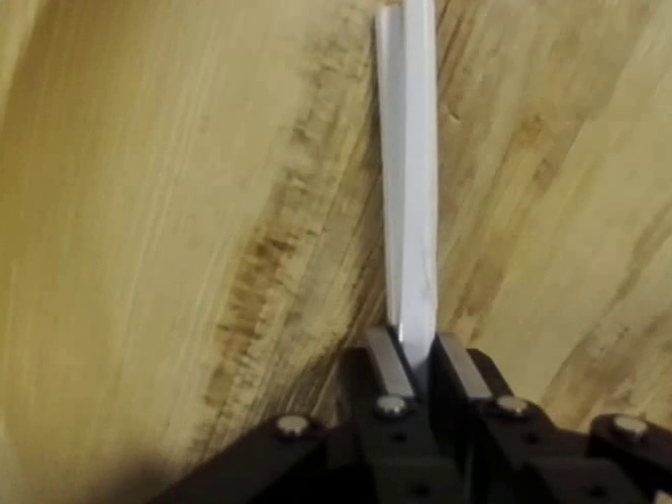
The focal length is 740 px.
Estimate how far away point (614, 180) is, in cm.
18.5
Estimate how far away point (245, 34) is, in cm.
16.4
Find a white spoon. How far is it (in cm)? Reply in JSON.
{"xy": [416, 169], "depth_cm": 16.5}
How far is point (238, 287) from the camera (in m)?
0.181
